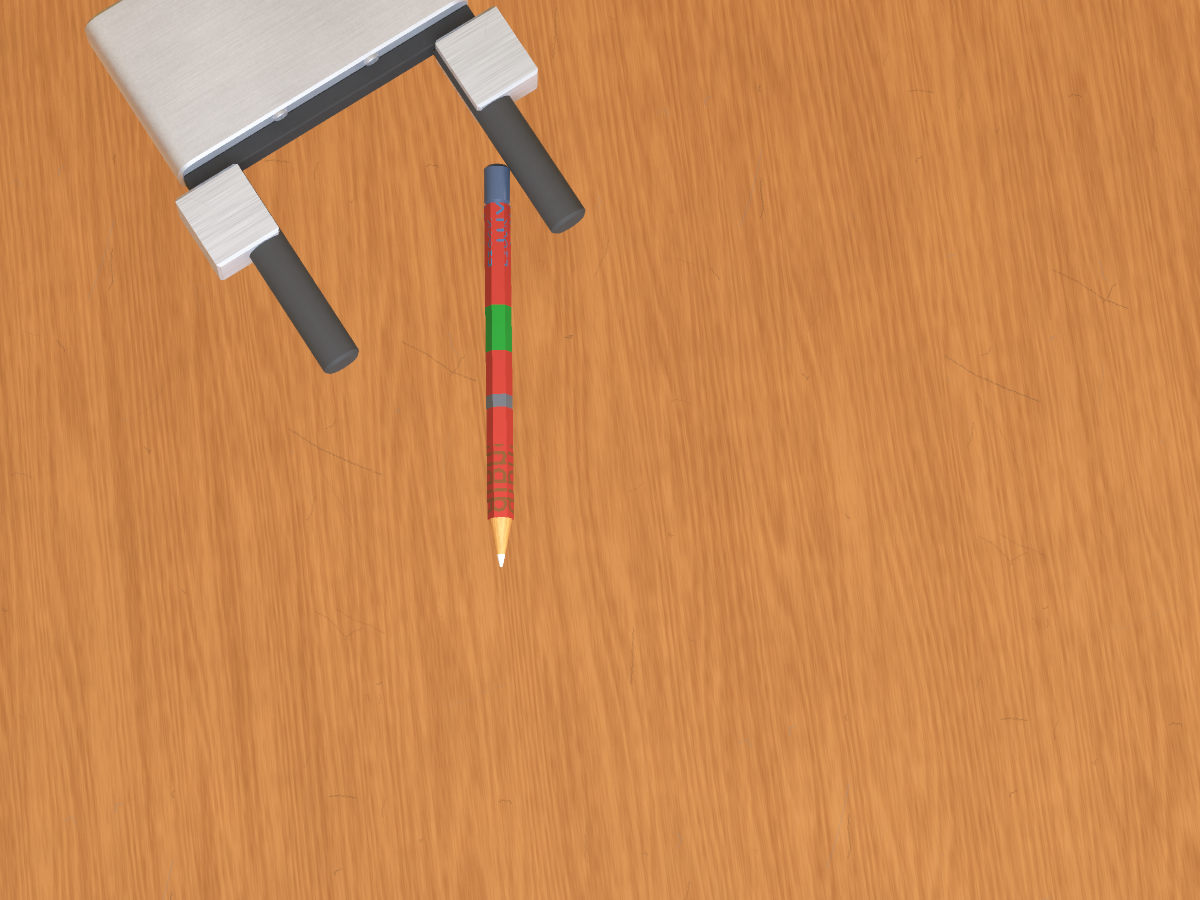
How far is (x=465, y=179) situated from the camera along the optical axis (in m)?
2.396

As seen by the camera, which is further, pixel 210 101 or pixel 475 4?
pixel 475 4

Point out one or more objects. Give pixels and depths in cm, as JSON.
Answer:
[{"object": "pencil", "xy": [498, 354], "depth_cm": 132.9}]

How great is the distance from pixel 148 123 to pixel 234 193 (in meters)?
0.036

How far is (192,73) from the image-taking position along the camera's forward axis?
4.389 ft

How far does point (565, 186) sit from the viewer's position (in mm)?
1340

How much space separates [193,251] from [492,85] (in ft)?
3.472

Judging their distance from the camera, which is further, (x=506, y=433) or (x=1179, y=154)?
(x=1179, y=154)

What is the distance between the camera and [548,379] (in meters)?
2.363

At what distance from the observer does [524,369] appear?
2.365 metres

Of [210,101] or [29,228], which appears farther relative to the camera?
[29,228]

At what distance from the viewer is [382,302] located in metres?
2.375

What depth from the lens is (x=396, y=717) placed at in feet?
7.576

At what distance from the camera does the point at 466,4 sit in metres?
1.353

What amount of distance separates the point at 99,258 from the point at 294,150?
12.6 cm

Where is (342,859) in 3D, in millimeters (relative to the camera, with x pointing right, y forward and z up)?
(-139, 2287, -221)

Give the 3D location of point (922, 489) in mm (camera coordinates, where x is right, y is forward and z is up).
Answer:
(179, 2348, -22)

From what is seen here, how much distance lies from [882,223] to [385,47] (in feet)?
3.518
